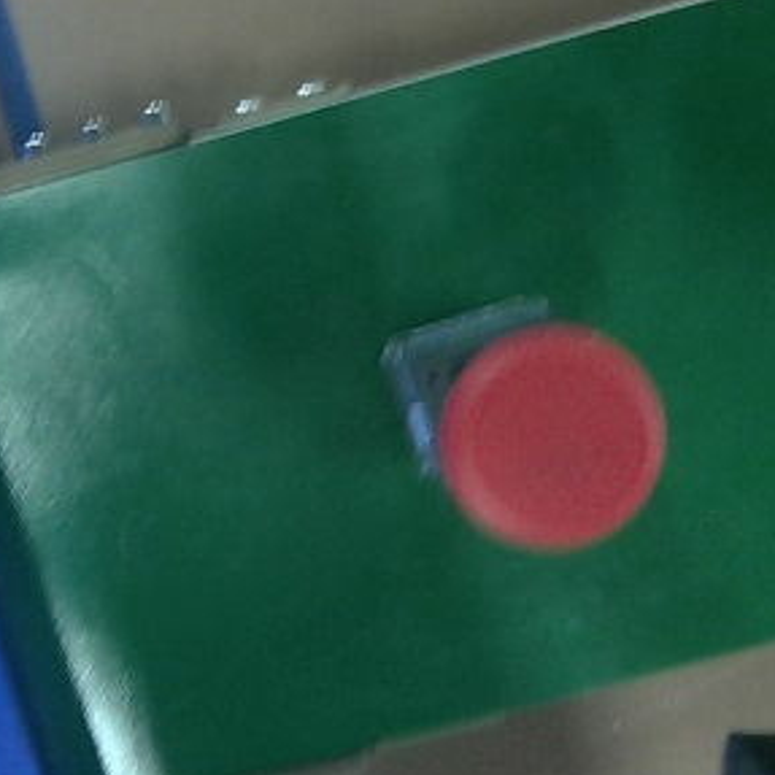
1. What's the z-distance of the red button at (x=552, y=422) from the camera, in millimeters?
Roughly 237 mm
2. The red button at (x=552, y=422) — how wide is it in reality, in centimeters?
Roughly 4.2 cm
